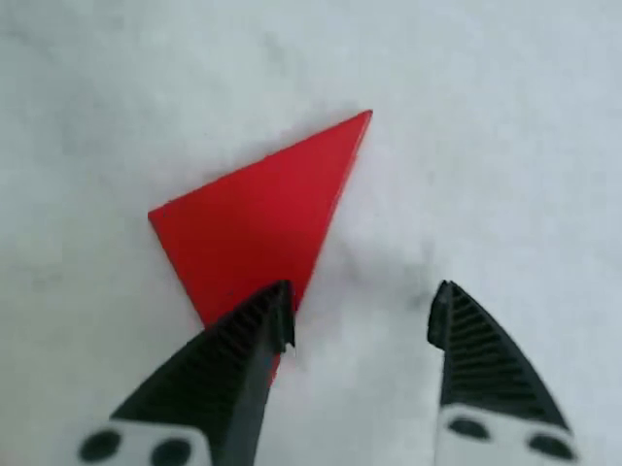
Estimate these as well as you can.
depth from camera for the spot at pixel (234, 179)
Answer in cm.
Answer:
~12.4 cm
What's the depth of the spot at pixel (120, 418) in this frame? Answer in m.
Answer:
~0.078 m
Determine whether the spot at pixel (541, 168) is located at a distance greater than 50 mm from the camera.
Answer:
Yes
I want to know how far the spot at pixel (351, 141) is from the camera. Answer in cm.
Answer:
~11.8 cm
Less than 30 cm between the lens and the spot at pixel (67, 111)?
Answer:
Yes
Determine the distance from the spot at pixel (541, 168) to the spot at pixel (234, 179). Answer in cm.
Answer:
~8.3 cm
